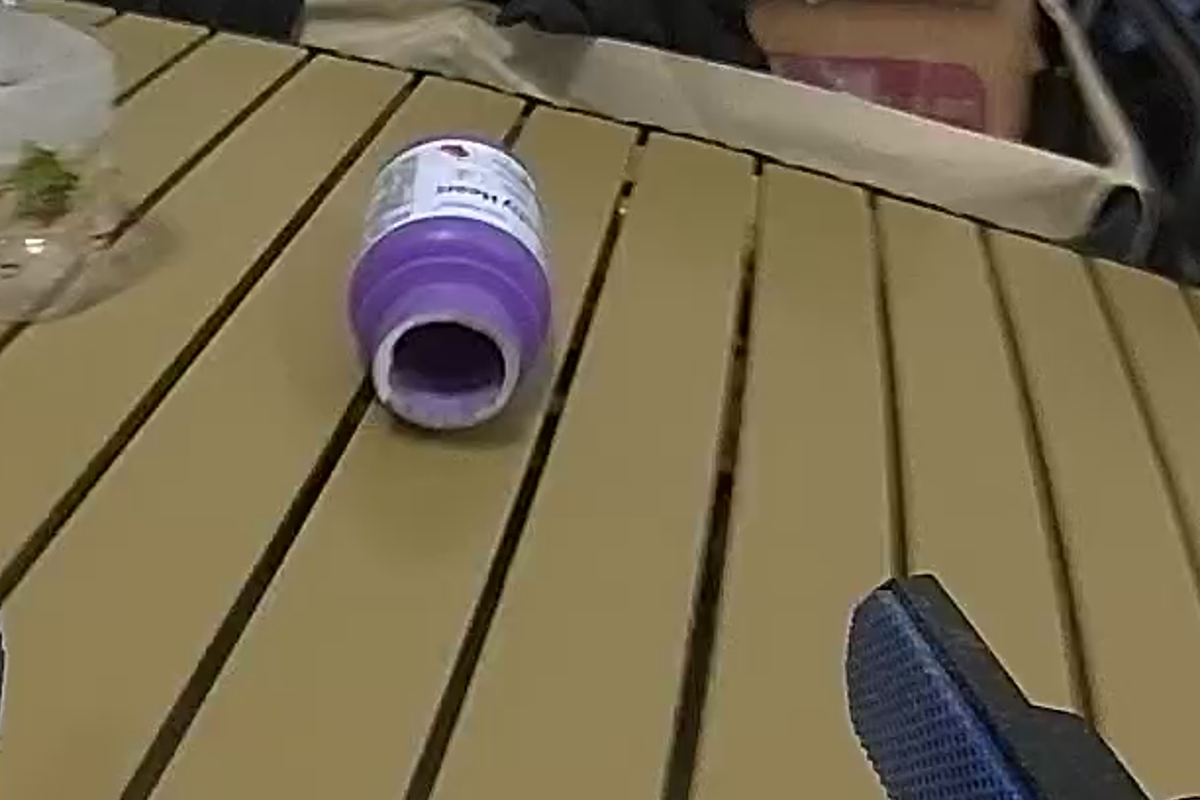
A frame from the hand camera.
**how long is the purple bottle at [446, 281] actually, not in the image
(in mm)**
~97 millimetres

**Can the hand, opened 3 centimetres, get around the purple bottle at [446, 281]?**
No

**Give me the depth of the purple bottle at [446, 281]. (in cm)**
~34.5 centimetres

